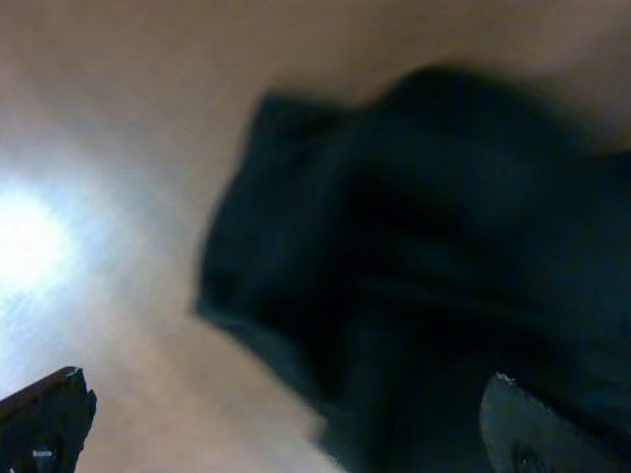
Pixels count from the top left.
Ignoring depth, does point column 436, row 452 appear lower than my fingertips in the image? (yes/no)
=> Yes.
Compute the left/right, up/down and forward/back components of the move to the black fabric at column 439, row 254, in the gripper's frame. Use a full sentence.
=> Move the gripper 8.6 centimetres to the right, 3.8 centimetres down and 14.2 centimetres forward.
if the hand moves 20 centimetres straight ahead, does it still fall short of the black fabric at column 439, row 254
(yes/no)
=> No
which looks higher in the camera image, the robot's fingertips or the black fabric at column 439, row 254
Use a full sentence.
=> The black fabric at column 439, row 254 is higher in the camera image.
